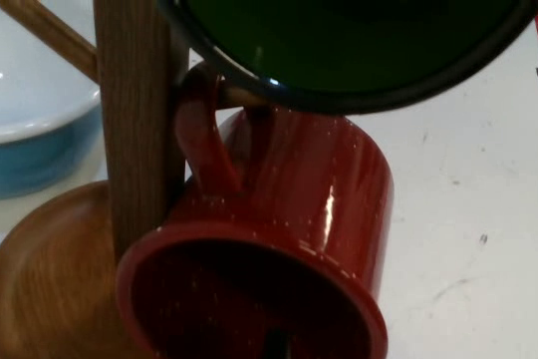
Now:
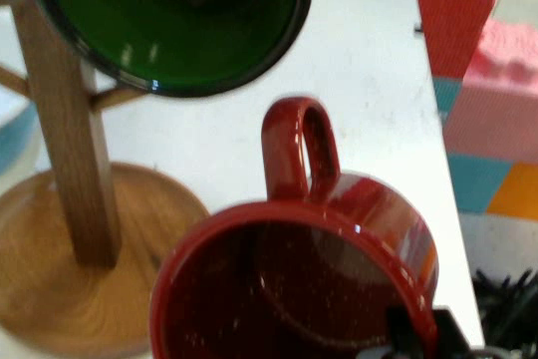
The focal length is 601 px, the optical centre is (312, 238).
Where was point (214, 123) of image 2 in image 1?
hidden
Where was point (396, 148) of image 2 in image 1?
[518, 206]
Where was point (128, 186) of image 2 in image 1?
hidden
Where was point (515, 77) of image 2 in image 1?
out of view
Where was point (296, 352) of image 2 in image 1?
out of view
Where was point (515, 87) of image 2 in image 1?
out of view
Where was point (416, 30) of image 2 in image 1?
out of view
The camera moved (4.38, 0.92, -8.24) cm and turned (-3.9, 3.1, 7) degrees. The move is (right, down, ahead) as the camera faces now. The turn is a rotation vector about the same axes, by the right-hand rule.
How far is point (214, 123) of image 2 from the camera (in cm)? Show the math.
Match in image 1: hidden, so can't triangulate
Depth by eye: about 49.0 cm
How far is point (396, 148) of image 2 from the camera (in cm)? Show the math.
Match in image 1: (518, 206)
Lens distortion: small
Without the rotation = (518, 206) rotated by (3.9, -3.1, -7) degrees = (476, 143)
Disparity in x = 476 - 396 = 80 px
Pixels from centre = 476 - 312 = 164 px
Depth = (focal length * move right - pixels from centre * move ahead) / disparity = (601 * 4.38 - 164 * (-8.24)) / 80 = (2632.38 - (-1351.36)) / 80 = 3983.74 / 80 = 49.8 cm
